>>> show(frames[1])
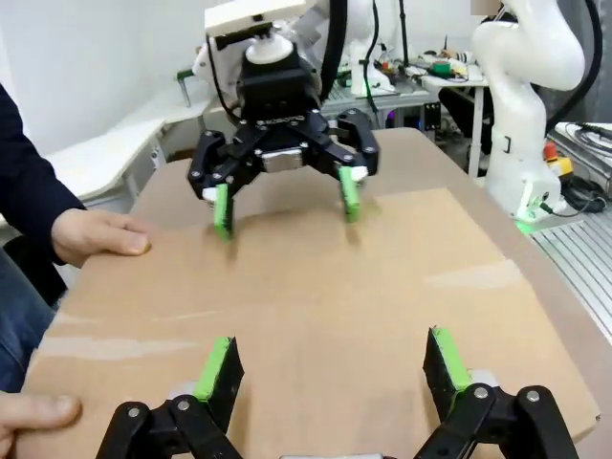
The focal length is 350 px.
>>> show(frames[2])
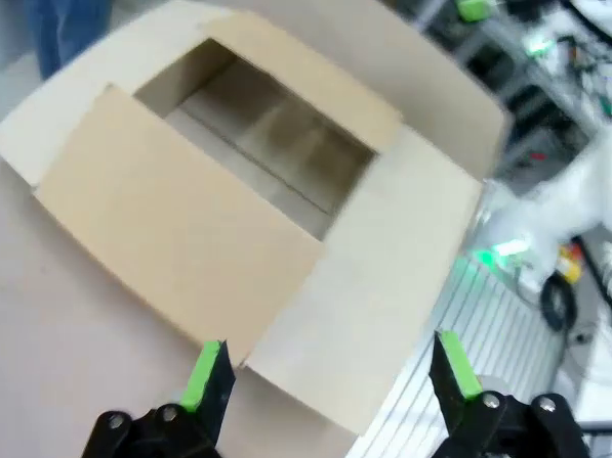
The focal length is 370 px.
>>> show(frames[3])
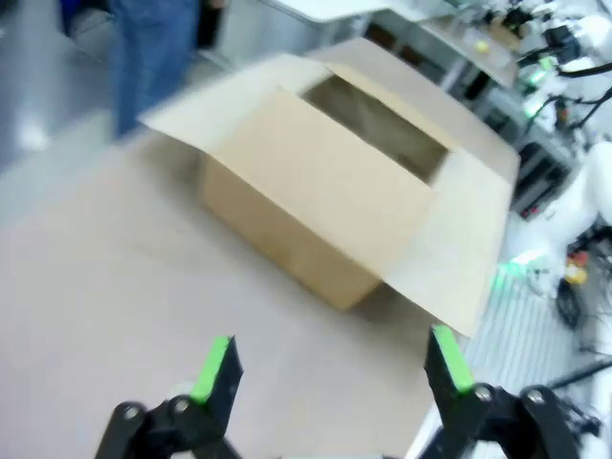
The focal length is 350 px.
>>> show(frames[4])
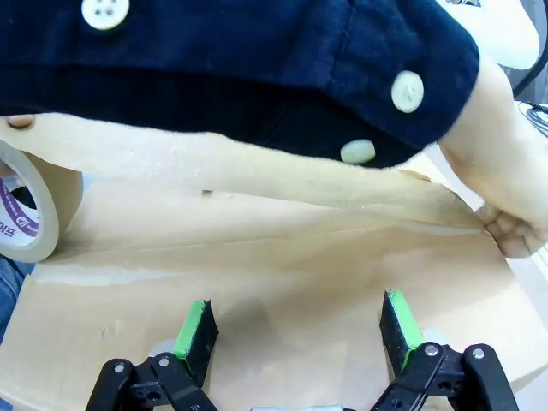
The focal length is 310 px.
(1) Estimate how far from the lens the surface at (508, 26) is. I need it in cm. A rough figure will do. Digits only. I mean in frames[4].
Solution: 37
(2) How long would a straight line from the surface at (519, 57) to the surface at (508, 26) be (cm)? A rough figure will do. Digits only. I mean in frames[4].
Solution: 6
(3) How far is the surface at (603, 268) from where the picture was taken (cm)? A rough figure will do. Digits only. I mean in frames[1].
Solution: 48
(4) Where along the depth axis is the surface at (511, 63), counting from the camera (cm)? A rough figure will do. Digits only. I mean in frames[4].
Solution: 42
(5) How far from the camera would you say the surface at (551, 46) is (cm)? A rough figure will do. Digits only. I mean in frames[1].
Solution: 40
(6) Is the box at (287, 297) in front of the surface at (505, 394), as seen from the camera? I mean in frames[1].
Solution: No.
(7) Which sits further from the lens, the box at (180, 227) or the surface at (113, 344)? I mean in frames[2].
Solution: surface at (113, 344)
